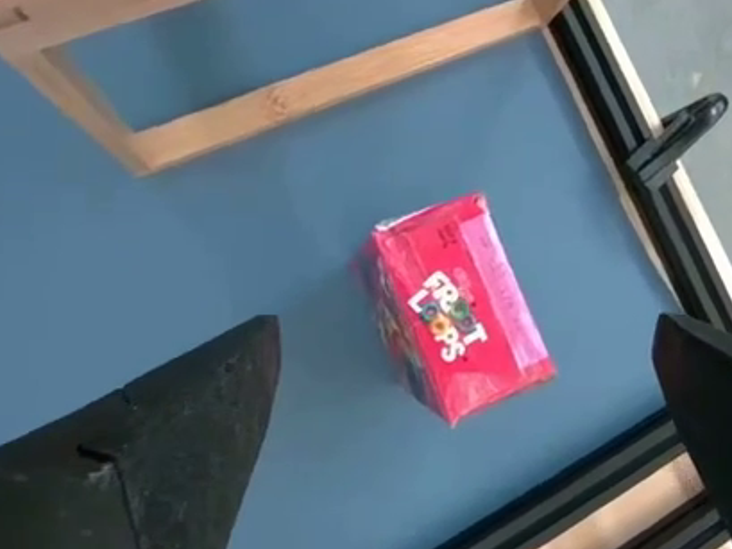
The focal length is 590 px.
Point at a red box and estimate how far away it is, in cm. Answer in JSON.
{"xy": [455, 320], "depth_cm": 20.1}
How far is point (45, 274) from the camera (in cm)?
28.5
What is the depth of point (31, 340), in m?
0.280
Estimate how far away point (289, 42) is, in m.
0.325
